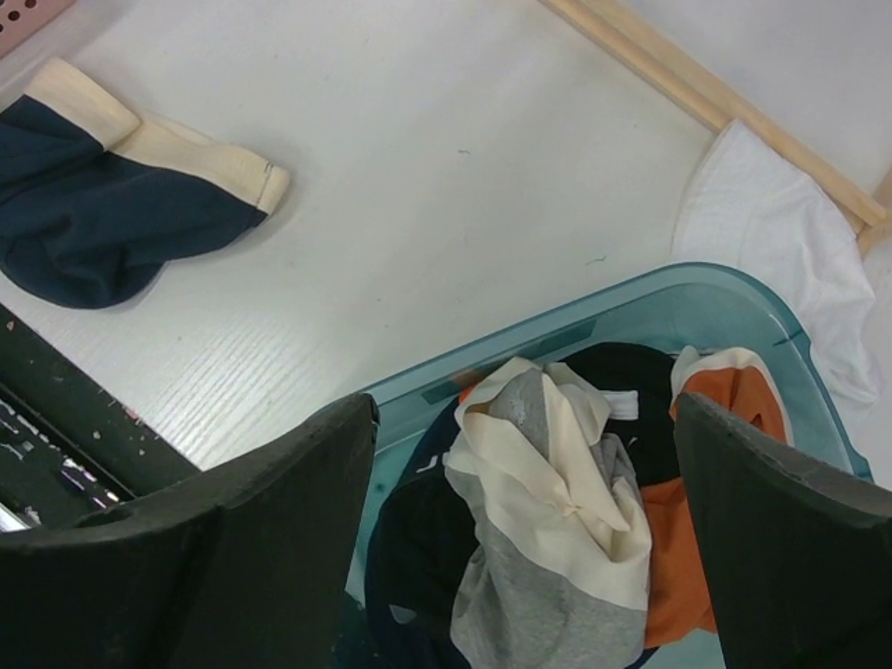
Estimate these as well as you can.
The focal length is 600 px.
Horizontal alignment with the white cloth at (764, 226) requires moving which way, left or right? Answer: Right!
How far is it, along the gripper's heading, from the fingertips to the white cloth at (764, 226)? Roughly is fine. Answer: The white cloth at (764, 226): 282 mm.
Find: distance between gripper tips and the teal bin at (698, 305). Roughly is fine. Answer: 295 mm from the fingertips.
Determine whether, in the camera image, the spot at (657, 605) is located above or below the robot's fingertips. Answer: In the camera image, the spot at (657, 605) is below the robot's fingertips.
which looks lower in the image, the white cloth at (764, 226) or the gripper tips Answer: The gripper tips are lower in the image.
